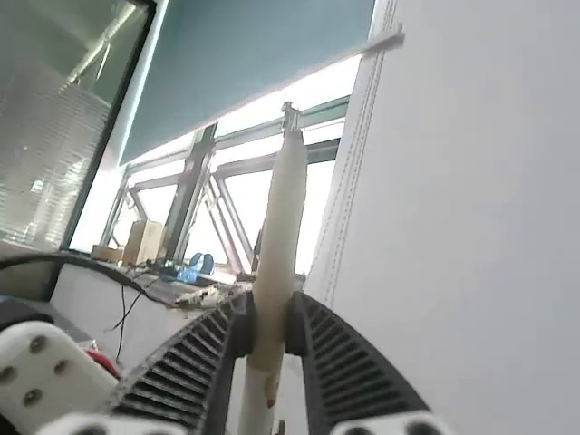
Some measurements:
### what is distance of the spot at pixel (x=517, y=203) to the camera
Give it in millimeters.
About 498 millimeters.

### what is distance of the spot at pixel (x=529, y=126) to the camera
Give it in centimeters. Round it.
53 centimeters.

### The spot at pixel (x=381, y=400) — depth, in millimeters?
Estimated at 85 millimeters.

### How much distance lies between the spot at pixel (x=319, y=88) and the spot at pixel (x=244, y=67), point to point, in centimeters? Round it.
Approximately 31 centimeters.

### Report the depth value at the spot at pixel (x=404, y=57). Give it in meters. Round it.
Somewhere near 0.75 meters.

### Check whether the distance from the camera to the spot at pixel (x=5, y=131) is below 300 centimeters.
Yes.

